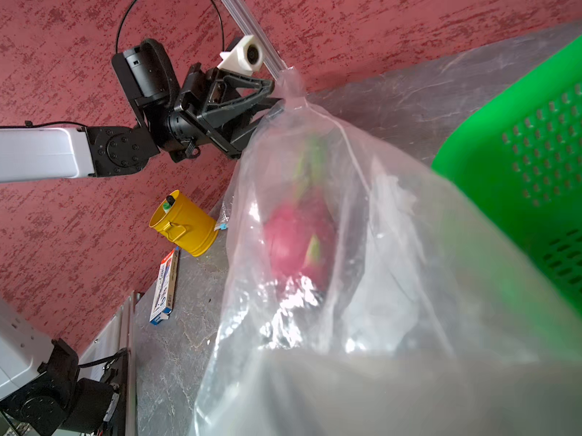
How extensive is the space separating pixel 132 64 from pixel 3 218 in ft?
1.660

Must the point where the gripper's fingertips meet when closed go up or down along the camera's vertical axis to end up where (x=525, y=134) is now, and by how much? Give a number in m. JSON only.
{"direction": "up", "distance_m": 0.101}

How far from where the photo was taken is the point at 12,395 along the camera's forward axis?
0.292 m

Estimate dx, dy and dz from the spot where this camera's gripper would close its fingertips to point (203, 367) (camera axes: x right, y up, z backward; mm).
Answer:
(-119, -146, -242)

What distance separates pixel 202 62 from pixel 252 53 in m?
0.398

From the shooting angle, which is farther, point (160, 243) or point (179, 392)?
point (160, 243)

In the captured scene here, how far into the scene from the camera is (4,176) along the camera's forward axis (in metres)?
0.250

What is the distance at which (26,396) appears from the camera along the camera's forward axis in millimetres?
301

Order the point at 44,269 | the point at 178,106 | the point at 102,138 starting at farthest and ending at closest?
the point at 44,269 → the point at 102,138 → the point at 178,106

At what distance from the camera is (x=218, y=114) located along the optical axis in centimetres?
26.2

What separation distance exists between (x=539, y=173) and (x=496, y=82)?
0.633 ft

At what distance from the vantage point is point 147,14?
0.539 meters

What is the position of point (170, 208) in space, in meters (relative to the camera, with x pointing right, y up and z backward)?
(-0.244, 0.018, -0.476)

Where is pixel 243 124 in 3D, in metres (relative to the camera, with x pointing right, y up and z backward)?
(-0.060, 0.109, -0.298)

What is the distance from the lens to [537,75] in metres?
0.166

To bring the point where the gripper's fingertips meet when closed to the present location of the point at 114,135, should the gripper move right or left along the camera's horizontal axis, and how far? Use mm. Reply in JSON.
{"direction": "left", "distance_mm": 213}

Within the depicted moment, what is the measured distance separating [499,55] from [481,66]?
0.066 ft

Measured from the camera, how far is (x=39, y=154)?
259 millimetres

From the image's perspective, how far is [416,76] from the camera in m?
0.422

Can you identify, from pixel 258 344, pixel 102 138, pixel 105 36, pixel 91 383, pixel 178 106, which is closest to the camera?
pixel 258 344

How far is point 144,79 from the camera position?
0.983 ft

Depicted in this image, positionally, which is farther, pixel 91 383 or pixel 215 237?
pixel 215 237

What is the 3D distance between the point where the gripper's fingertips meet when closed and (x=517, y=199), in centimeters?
20.7

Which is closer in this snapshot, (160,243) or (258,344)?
(258,344)

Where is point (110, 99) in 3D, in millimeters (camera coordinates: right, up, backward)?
(-422, 257, -541)

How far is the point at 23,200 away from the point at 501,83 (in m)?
0.874

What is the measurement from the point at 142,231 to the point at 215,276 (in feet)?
1.100
